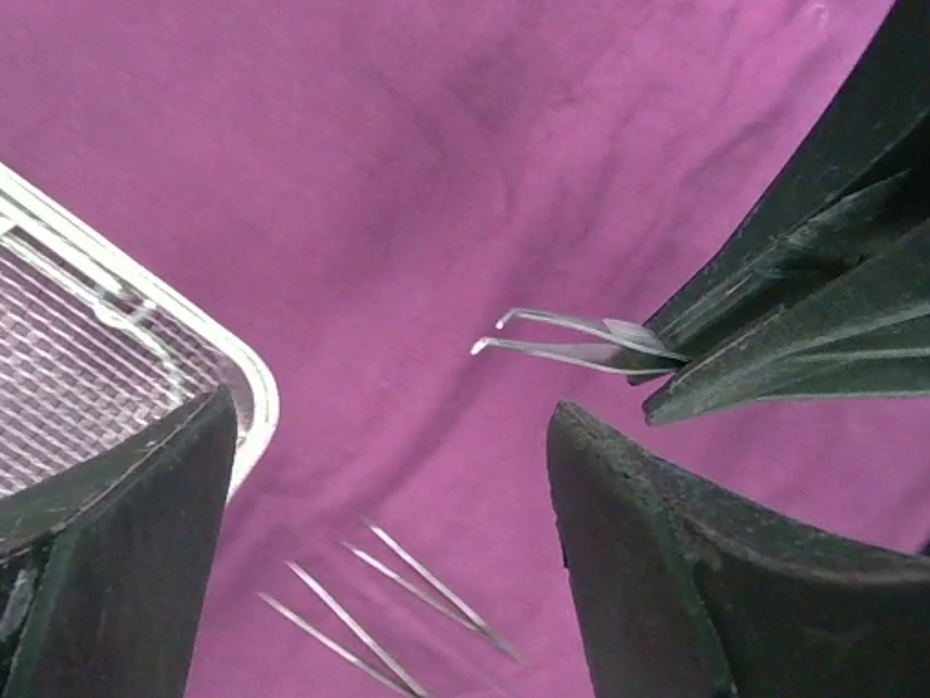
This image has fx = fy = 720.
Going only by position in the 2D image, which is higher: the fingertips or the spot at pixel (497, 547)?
The fingertips.
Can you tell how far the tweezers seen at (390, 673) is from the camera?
32.7 centimetres.
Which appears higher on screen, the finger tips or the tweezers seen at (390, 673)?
The finger tips.
